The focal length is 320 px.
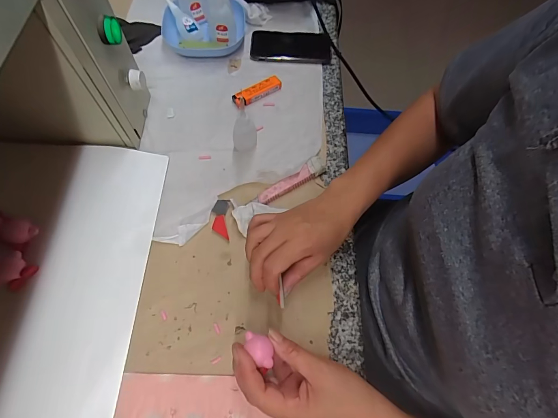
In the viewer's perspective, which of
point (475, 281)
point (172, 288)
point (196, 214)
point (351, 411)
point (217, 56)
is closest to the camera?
point (475, 281)

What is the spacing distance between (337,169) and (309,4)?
35.7cm

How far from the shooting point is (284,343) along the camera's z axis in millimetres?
307

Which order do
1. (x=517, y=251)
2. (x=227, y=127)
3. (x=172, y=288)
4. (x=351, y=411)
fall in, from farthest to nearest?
(x=227, y=127)
(x=172, y=288)
(x=351, y=411)
(x=517, y=251)

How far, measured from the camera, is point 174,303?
36.9 cm

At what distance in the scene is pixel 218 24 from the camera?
1.691 ft

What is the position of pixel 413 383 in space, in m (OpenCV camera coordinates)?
(0.143, 0.187, 0.338)

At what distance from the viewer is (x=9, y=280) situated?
1.119 feet

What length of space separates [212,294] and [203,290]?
1.2 centimetres

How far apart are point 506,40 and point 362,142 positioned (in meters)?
1.092

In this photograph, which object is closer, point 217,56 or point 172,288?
point 172,288

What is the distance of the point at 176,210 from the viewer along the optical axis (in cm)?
41.5

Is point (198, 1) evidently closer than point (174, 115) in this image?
No

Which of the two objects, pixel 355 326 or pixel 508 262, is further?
pixel 355 326

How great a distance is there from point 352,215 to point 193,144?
0.256 meters

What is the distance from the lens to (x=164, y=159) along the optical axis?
0.446 meters

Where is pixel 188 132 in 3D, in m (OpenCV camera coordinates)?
(-0.135, -0.115, 0.473)

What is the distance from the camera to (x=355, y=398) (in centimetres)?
28.6

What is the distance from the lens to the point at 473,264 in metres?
0.248

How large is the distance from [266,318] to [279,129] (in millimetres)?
274

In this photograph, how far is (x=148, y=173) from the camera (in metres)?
0.432

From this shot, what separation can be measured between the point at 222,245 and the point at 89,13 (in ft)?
0.945

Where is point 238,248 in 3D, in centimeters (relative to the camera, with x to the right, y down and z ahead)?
(-5.1, 5.0, 39.8)
